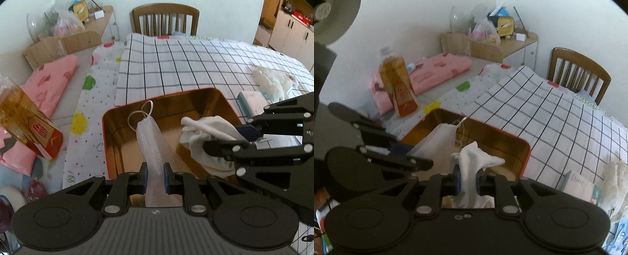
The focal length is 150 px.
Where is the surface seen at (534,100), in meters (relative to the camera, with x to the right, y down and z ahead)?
(0.177, -0.090, 0.355)

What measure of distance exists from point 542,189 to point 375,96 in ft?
1.595

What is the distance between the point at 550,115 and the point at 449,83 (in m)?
0.311

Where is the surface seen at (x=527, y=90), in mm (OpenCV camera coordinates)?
(168, -125, 383)

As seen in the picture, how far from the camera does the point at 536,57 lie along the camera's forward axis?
3.026ft

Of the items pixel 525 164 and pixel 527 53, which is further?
pixel 527 53

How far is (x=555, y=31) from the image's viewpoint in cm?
68.0

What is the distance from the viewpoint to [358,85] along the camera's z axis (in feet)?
1.448

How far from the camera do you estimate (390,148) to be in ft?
0.521

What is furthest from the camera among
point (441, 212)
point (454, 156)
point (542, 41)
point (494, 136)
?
point (542, 41)

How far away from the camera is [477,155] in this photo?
0.443 ft

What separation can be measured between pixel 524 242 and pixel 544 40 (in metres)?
1.158

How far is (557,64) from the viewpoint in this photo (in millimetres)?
814

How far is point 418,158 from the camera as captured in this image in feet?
0.544

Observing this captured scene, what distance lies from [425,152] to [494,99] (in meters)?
0.238

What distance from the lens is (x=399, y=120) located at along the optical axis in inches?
13.60

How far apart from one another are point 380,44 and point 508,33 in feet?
2.398

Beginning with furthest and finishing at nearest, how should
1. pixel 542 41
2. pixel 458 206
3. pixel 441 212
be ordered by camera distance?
pixel 542 41, pixel 458 206, pixel 441 212

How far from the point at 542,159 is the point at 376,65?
646mm

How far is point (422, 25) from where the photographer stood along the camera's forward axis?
51.5cm

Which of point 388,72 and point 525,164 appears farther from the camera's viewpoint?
point 388,72

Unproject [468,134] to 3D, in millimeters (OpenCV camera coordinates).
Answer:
(0, 1, 270)

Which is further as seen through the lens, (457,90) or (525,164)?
(457,90)
